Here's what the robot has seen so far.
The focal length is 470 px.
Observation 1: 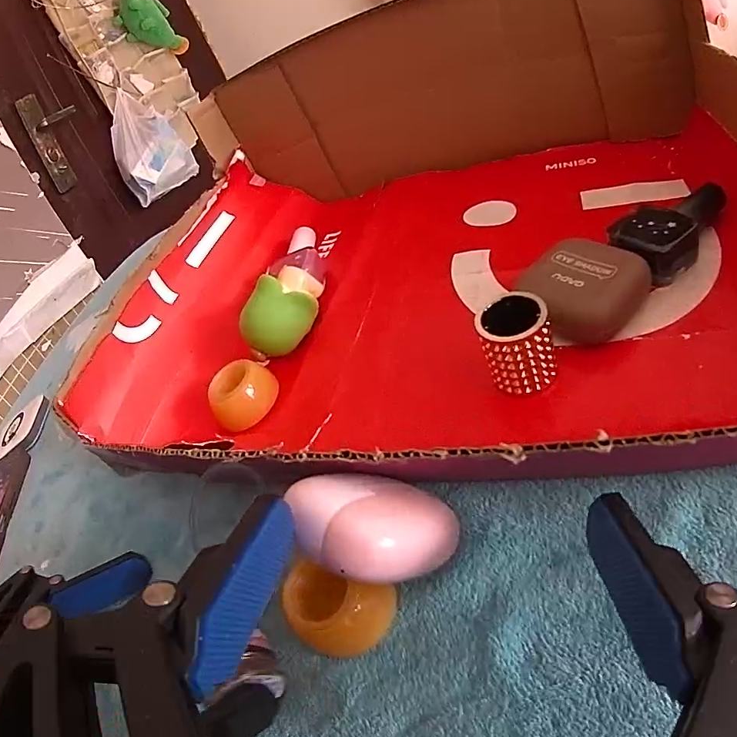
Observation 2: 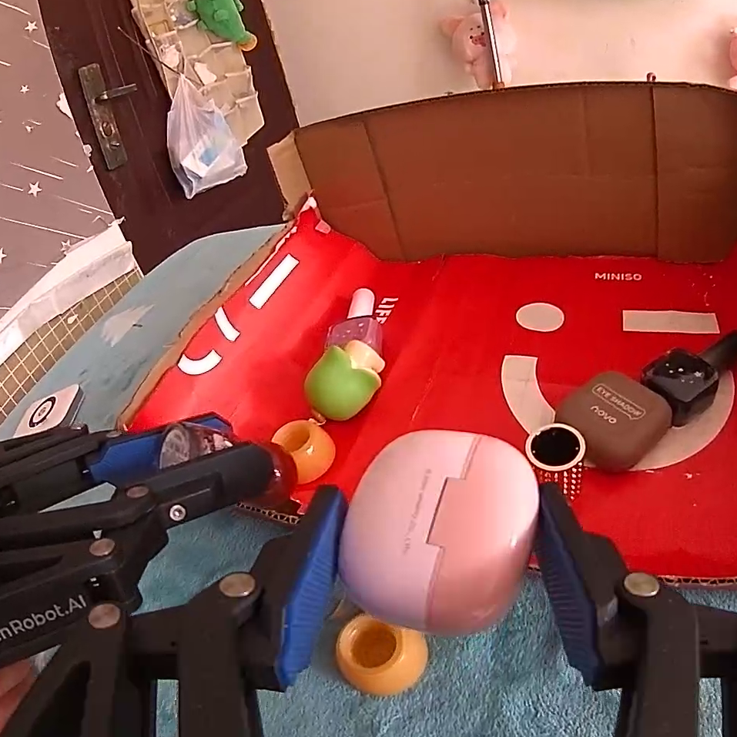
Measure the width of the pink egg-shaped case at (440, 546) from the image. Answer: 4.2 cm
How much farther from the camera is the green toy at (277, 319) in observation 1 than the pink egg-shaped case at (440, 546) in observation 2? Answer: 12.7 cm
